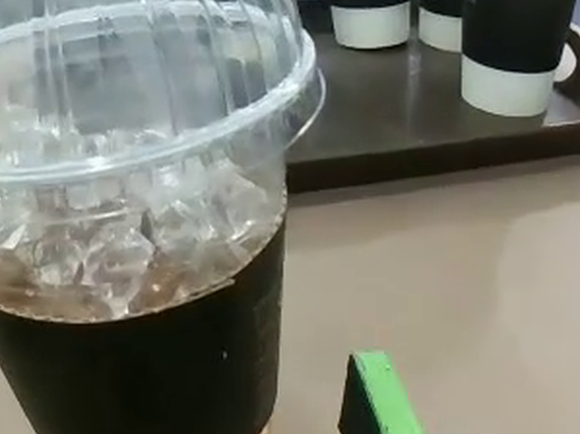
Find the distance between pixel (235, 157) and pixel (499, 148). Report lengths in millimeters. Return JSON.
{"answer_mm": 304}
Please tell me the depth of pixel (204, 303) as seen from the camera. Report lengths in millimeters. Return JSON.
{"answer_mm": 127}
which of pixel (499, 148) and pixel (88, 372) does the camera see from farther away
Return JSON.
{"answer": "pixel (499, 148)"}
which is nearer, pixel (452, 175) or pixel (235, 157)
Return JSON.
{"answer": "pixel (235, 157)"}
Pixel (123, 165) — depth? Report lengths in millimeters. Return JSON.
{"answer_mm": 99}
Where along the depth axis is pixel (317, 202), counting from the camera? Report lengths in millimeters. Return JSON.
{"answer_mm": 369}
